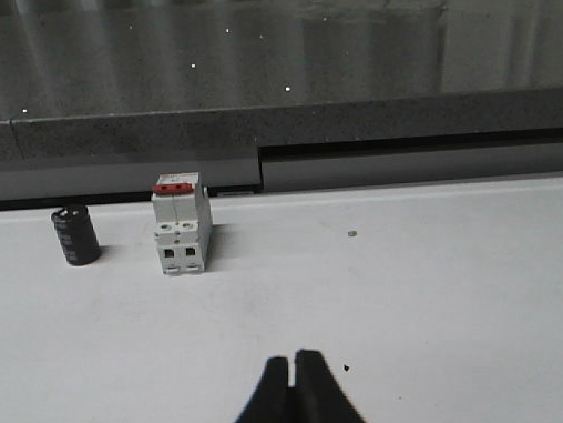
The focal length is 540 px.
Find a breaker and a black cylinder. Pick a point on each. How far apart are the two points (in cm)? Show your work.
Breaker: at (180, 199), depth ≈ 44.0 cm
Black cylinder: at (71, 220), depth ≈ 46.2 cm
Difference across the image ≈ 9.7 cm
Depth difference = 46.2 − 44.0 = 2.2 cm
Straight-line distance = √(difference across the image² + depth difference²) = √(9.7² + 2.2²) = 9.9 cm
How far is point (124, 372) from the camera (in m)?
0.37
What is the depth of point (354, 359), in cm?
36.6
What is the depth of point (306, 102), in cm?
52.0
